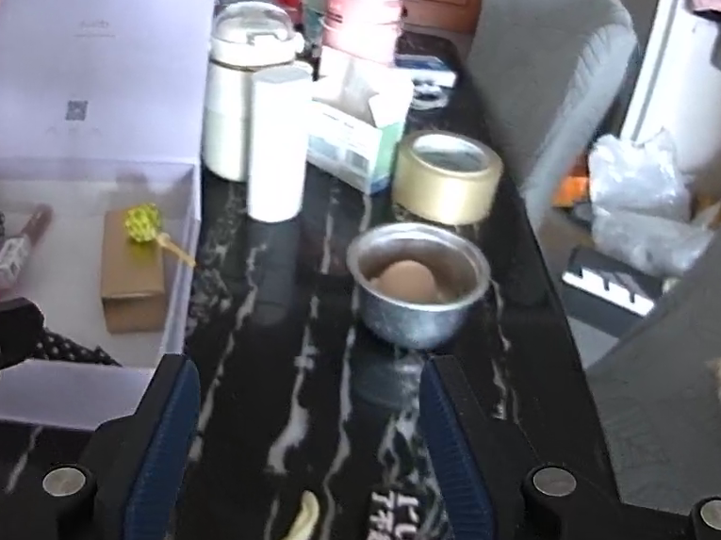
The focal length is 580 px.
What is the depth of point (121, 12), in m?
0.494
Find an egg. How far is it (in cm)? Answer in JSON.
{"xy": [407, 280], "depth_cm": 40.5}
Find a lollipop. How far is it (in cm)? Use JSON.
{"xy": [145, 224], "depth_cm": 39.1}
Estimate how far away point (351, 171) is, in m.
0.565
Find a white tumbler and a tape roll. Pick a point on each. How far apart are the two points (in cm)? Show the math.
White tumbler: pixel (282, 89), depth ~ 44.8 cm
Tape roll: pixel (444, 173), depth ~ 51.3 cm
Gap across the image ~ 15.6 cm
Depth gap = 51.3 - 44.8 = 6.5 cm
Total distance = sqrt(gap across the image**2 + depth gap**2) = sqrt(15.6**2 + 6.5**2) = 16.9 cm
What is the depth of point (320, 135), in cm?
57.5
